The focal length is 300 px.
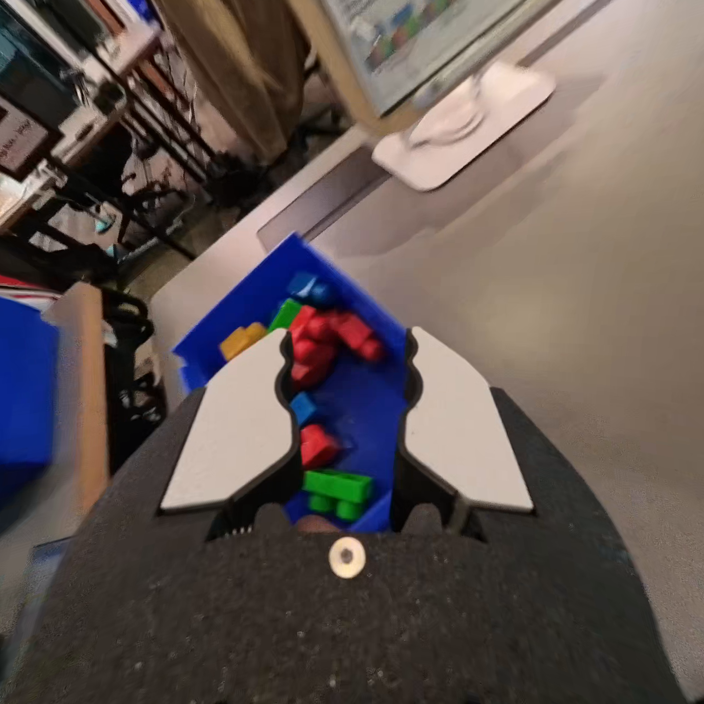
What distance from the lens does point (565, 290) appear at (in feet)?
1.00

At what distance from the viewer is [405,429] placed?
77mm

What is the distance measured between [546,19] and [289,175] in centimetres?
164.9

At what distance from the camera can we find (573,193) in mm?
339

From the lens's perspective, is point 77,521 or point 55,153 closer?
point 77,521

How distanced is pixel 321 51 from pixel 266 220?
1.015ft

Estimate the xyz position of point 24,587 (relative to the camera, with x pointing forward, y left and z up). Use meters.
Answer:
(0.306, 0.339, -0.244)

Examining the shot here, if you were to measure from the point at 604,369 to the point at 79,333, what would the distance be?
0.71 metres

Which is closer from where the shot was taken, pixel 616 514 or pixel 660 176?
pixel 616 514

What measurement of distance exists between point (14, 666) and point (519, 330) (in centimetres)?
57.1

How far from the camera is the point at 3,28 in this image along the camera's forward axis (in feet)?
7.34

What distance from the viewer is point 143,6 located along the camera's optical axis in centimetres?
158.8

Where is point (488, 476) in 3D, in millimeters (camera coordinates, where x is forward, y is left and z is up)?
(66, -31, -28)

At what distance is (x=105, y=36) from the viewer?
110.9 cm

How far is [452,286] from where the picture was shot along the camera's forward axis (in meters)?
0.36

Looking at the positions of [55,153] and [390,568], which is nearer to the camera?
[390,568]

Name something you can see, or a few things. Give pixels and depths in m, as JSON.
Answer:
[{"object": "printed sheet", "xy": [411, 41], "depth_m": 0.289}, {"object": "blue bin", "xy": [244, 304], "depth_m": 0.378}]

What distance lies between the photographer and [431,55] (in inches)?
11.70
